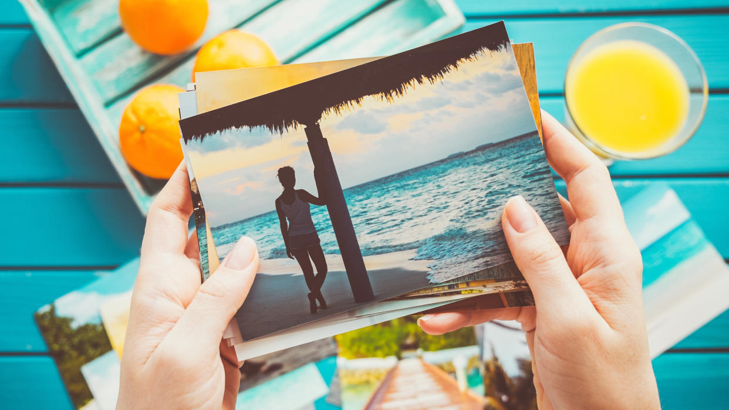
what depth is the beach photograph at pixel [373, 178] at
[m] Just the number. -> 0.242
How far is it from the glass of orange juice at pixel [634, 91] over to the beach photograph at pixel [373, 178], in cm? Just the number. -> 18.9
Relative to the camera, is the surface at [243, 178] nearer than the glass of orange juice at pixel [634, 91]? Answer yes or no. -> yes
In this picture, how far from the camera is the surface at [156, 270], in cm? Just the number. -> 24.8
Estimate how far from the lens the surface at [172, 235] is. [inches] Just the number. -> 10.3
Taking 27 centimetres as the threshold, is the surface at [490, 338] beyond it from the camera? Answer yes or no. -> yes
